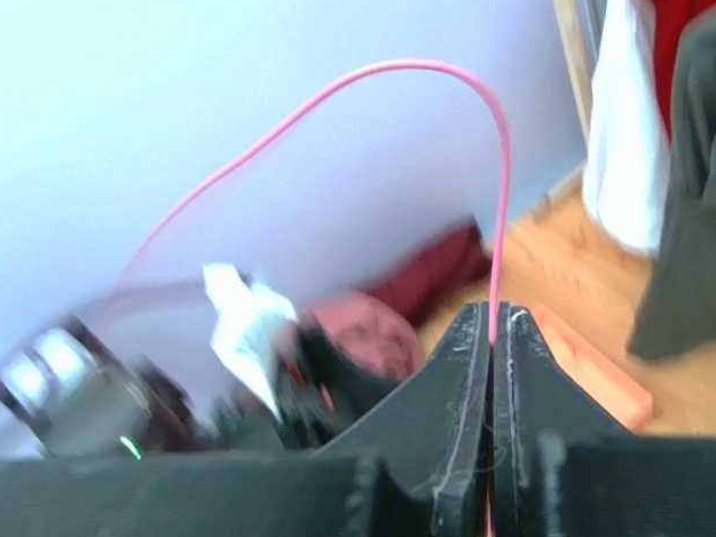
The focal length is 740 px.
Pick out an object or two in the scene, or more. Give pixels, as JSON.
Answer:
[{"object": "thin pink cable", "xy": [414, 64]}]

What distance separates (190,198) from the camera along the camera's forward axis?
32.17 inches

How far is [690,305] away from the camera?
673 millimetres

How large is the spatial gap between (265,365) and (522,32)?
68.4 cm

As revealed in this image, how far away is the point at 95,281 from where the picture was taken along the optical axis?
2.662ft

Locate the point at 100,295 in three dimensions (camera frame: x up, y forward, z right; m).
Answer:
(-0.027, 0.822, -0.260)

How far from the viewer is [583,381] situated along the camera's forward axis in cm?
79.5

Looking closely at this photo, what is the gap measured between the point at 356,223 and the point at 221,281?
0.504 m

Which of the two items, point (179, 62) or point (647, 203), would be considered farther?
point (179, 62)

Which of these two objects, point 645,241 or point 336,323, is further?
point 336,323

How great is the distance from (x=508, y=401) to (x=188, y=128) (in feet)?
2.431

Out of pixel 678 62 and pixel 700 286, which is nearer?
pixel 678 62

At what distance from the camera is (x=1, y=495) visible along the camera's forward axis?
0.122 feet

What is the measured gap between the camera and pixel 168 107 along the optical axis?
0.771m

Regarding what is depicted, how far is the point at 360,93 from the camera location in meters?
0.874

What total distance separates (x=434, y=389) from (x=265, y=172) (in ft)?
2.554

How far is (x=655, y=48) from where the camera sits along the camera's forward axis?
0.851 meters

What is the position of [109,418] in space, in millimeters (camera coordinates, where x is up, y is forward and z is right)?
(-78, 418, -127)
